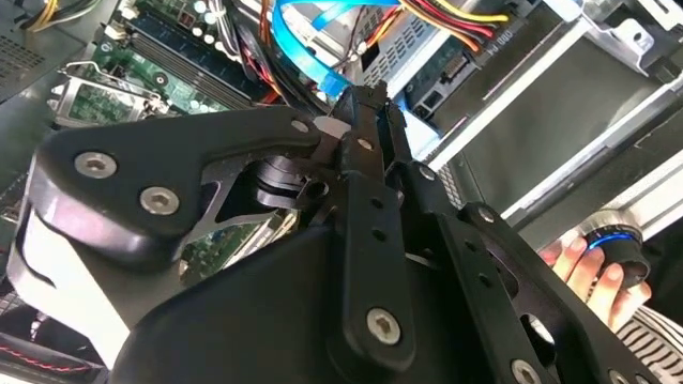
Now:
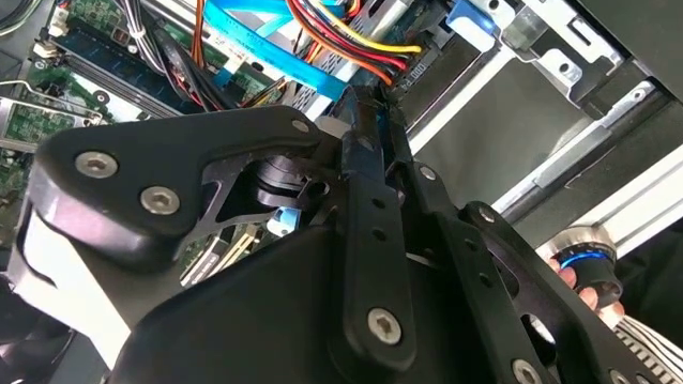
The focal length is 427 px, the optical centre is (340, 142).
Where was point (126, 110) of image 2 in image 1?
[184, 91]
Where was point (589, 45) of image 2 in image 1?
[667, 13]
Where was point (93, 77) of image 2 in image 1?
[156, 59]
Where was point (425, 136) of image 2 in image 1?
[502, 103]
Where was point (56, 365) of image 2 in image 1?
hidden
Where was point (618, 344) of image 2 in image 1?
on the gripper
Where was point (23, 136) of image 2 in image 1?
[82, 117]
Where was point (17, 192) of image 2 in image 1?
hidden
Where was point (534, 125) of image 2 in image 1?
[592, 97]
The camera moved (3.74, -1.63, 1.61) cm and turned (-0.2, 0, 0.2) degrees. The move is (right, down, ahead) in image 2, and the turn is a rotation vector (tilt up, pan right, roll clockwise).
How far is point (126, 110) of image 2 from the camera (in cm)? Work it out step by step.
In image 1: (184, 91)
Lens distortion: small
Corrected for the turn = (184, 91) rotated by (0.2, 0, -0.2) degrees = (184, 90)
Disparity in x = 184 - 126 = 58 px
Pixels from centre = 184 - 340 = -156 px
Depth = (focal length × move right - pixels from centre × move ahead) / disparity = (427 × 3.74 - (-156) × 1.61) / 58 = (1596.98 - (-251.16)) / 58 = 1848.14 / 58 = 31.9 cm
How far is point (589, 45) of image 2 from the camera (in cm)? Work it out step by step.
In image 1: (667, 13)
Lens distortion: small
Corrected for the turn = (667, 13) rotated by (0.2, 0, -0.2) degrees = (667, 10)
Disparity in x = 667 - 589 = 78 px
Pixels from centre = 667 - 340 = 327 px
Depth = (focal length × move right - pixels from centre × move ahead) / disparity = (427 × 3.74 - 327 × 1.61) / 78 = (1596.98 - 526.47) / 78 = 1070.51 / 78 = 13.7 cm
